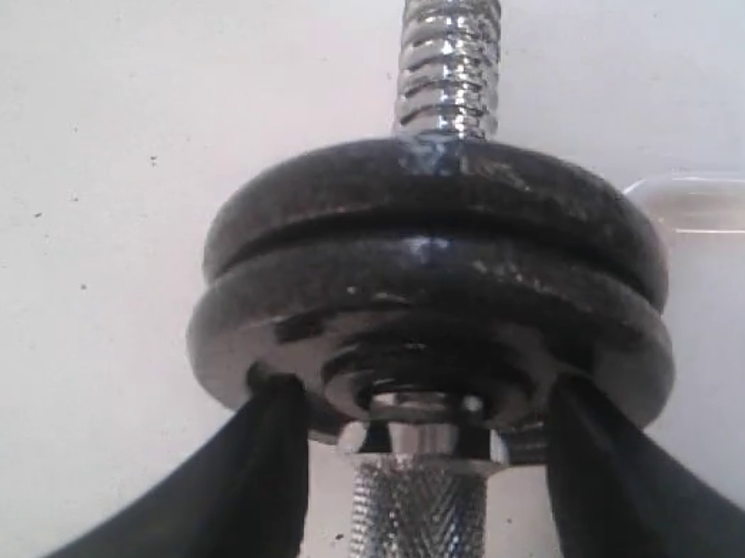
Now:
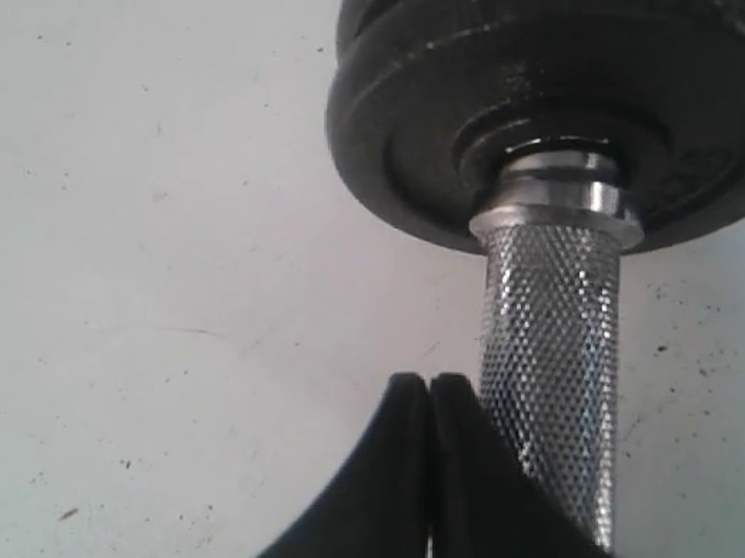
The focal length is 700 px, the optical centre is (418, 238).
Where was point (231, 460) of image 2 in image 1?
out of view
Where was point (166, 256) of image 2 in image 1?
out of view
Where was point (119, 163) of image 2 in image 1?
out of view
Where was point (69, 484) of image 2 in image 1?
out of view
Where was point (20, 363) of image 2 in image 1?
out of view
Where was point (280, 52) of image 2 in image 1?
[35, 211]
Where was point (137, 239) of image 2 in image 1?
out of view
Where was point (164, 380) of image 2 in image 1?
out of view
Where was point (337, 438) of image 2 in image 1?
out of view
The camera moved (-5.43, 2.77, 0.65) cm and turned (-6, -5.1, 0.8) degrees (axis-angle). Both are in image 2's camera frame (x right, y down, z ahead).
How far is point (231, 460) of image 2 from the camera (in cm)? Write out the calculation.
In image 1: out of view, so can't triangulate
Depth by eye ~ 17.7 cm
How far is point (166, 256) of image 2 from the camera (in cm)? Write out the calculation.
In image 1: out of view, so can't triangulate
Depth by eye ~ 19.8 cm
